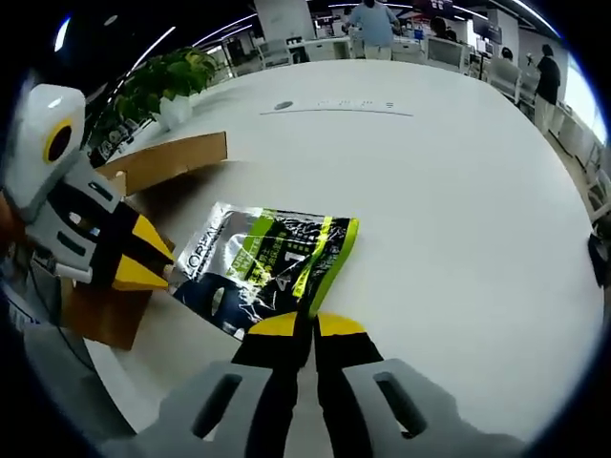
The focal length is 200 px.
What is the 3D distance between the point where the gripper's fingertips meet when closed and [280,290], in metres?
0.037

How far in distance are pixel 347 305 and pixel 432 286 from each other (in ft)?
0.221

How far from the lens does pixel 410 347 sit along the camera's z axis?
10.6 centimetres

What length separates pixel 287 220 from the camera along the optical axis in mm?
183

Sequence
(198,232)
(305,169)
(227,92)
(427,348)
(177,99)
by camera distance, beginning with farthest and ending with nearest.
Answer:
(227,92) → (177,99) → (305,169) → (198,232) → (427,348)

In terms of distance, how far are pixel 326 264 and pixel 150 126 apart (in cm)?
132.2

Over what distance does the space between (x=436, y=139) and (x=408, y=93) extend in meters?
0.203

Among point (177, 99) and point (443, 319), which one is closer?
point (443, 319)

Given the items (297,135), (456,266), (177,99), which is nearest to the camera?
(456,266)

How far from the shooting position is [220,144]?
0.236 metres

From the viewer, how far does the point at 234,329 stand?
0.136 m

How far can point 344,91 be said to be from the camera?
0.364 meters

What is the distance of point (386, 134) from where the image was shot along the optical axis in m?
0.240

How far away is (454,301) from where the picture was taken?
11.3 cm

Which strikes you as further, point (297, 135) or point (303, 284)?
point (297, 135)

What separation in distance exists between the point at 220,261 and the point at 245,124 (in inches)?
11.59

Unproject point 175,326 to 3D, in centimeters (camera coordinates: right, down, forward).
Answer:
(-12.5, 9.6, 14.4)

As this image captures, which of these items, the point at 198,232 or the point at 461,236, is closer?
the point at 461,236

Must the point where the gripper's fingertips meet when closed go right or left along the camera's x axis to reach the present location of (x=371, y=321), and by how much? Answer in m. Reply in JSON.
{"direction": "right", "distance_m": 0.034}

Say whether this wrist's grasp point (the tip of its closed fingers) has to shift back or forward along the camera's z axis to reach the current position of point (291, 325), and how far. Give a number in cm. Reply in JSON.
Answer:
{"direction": "back", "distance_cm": 3.8}

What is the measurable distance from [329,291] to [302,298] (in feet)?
0.069

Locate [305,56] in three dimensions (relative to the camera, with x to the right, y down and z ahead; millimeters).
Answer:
(-23, -2721, 2392)

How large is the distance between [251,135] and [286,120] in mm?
67

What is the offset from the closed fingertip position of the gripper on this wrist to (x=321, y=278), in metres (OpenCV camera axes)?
(-0.001, -0.017, 0.015)

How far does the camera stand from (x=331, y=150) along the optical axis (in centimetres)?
23.8

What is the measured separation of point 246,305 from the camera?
14.5 centimetres

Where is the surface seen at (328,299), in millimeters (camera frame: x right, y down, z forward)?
(16, 54, 140)
